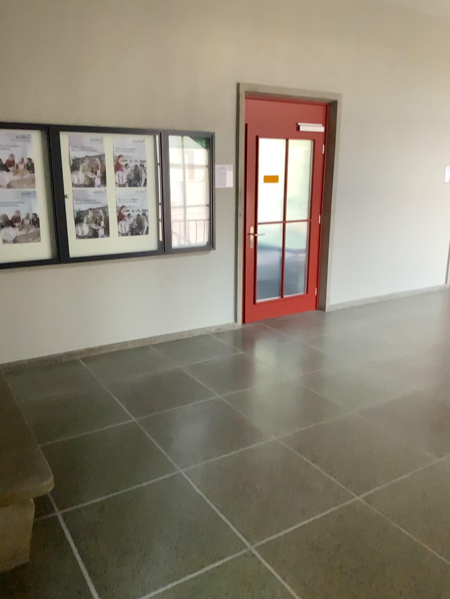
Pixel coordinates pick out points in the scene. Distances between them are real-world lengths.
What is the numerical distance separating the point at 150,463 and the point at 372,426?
1.46 meters

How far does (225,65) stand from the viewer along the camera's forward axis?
184 inches

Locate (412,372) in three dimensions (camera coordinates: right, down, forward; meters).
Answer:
(1.56, 0.66, 4.12)

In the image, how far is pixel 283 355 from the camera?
14.7 feet

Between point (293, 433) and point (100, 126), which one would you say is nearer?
point (293, 433)

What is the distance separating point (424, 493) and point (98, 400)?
7.27 ft

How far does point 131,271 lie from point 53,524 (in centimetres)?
265

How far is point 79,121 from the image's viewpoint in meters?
4.11

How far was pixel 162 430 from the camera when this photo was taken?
318cm

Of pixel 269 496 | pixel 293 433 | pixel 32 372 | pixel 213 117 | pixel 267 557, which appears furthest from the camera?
pixel 213 117

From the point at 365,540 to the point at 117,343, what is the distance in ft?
9.85

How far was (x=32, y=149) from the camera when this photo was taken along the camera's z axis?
3951mm

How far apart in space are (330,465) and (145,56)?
3.60m

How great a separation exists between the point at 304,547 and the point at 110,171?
3343mm

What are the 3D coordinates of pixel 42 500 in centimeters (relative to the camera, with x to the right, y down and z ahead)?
(-89, 102, 244)

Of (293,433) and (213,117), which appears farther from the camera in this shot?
(213,117)

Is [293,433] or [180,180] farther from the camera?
[180,180]

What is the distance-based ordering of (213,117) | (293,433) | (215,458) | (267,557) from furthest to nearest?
1. (213,117)
2. (293,433)
3. (215,458)
4. (267,557)

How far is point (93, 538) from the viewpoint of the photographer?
2244 mm

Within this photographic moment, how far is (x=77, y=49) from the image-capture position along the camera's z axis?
13.1ft

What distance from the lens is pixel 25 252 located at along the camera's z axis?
4078mm

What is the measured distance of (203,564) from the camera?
2121mm

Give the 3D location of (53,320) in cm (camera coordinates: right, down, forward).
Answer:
(-148, 24, 434)
